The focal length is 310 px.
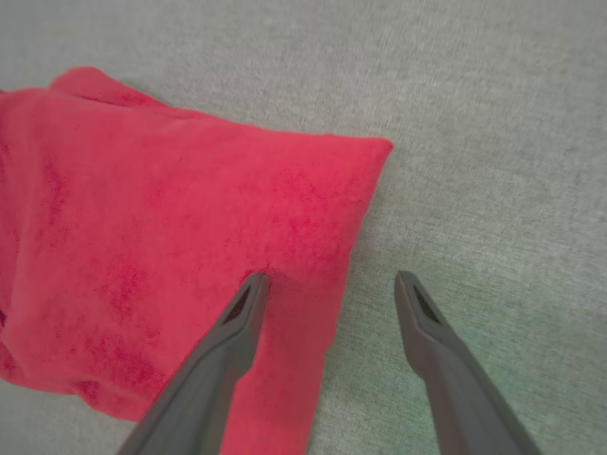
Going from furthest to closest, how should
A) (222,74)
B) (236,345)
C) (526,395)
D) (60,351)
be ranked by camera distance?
(222,74)
(60,351)
(526,395)
(236,345)

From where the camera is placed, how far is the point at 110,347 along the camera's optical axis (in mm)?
142

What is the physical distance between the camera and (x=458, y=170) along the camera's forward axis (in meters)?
0.139

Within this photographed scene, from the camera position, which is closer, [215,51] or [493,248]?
[493,248]

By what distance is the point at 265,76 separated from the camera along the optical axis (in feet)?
0.582

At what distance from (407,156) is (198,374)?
0.409 ft

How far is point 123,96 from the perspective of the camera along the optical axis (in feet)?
0.566

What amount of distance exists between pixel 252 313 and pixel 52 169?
126 millimetres

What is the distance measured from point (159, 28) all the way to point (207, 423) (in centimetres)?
24.4

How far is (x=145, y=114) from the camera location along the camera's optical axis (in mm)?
145

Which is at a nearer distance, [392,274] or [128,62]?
[392,274]

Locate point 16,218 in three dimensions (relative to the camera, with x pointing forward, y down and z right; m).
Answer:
(0.156, -0.005, -0.141)

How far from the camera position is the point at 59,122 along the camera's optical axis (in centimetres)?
14.4

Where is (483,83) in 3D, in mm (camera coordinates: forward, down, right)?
(146, -71, 88)

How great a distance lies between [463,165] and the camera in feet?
0.455

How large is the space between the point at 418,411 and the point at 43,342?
171 mm

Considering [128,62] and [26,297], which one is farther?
[128,62]

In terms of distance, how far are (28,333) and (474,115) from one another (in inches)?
9.22

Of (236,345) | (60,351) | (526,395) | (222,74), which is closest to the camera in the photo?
(236,345)

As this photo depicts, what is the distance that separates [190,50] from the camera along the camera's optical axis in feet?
0.650

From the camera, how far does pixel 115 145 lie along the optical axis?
139 millimetres

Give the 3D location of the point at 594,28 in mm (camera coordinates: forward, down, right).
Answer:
(141, -101, 146)

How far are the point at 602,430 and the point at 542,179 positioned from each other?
10.2 centimetres
